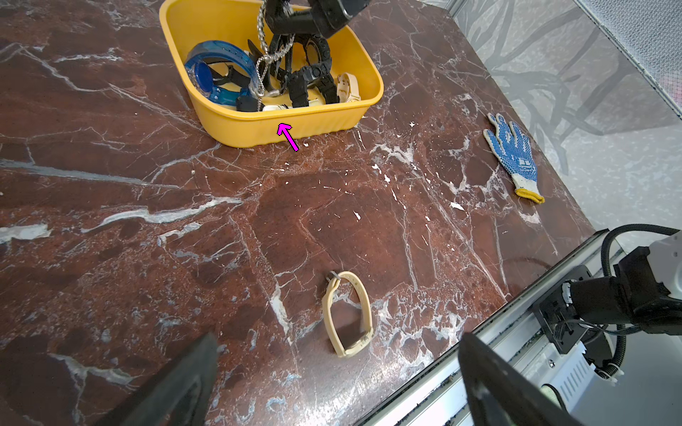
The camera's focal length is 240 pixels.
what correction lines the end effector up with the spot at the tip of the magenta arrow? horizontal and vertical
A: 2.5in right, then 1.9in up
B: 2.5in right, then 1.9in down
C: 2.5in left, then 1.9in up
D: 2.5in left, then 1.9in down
C
